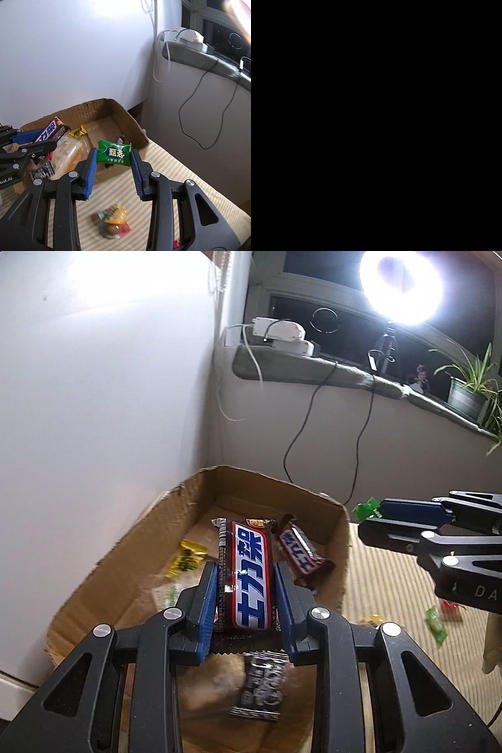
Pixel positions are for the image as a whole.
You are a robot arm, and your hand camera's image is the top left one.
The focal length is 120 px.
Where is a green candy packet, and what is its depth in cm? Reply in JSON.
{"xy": [114, 152], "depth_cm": 11.9}
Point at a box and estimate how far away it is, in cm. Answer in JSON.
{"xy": [131, 125], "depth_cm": 23.9}
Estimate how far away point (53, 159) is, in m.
0.185
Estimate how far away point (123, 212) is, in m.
0.149
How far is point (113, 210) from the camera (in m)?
0.151
